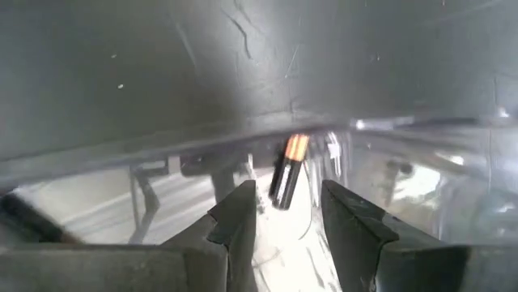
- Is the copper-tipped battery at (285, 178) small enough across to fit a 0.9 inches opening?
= yep
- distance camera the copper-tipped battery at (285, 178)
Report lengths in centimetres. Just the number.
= 15.2
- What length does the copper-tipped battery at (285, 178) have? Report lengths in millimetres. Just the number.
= 48
